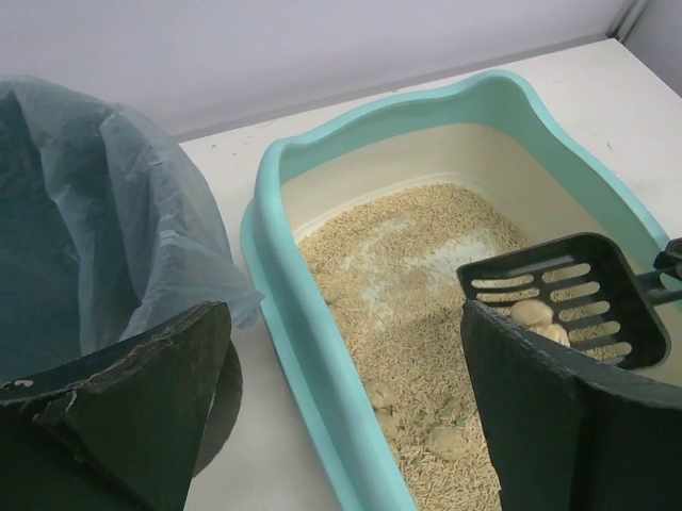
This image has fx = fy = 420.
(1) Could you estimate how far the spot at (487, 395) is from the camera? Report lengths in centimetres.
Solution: It's 12.2 cm away.
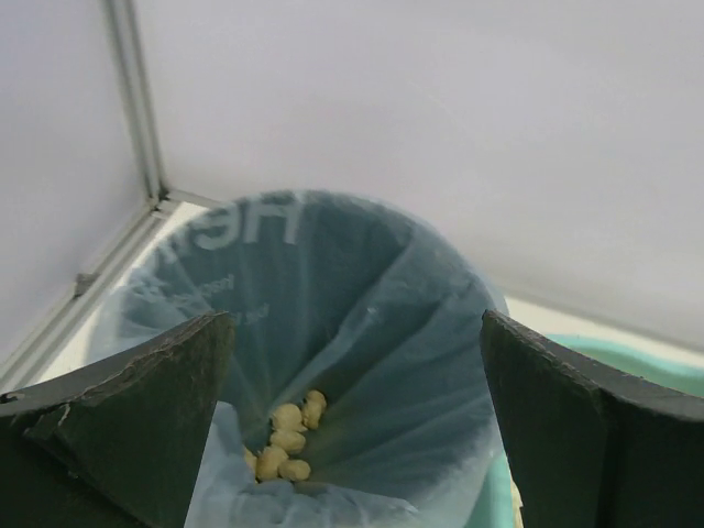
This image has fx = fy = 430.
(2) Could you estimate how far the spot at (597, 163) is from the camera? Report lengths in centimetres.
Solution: It's 53.6 cm away.
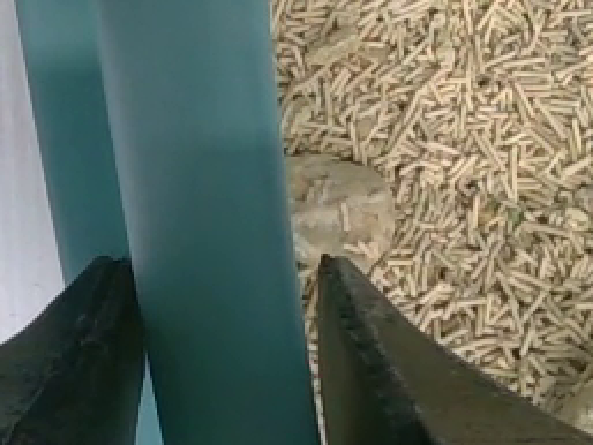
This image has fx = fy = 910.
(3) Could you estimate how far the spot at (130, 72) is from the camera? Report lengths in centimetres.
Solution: It's 10.9 cm away.
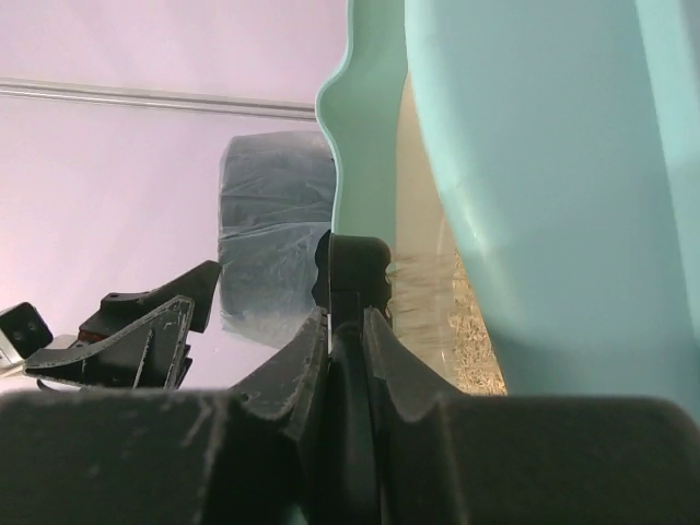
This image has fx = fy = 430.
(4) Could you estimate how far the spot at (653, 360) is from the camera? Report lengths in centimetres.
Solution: It's 11.5 cm away.
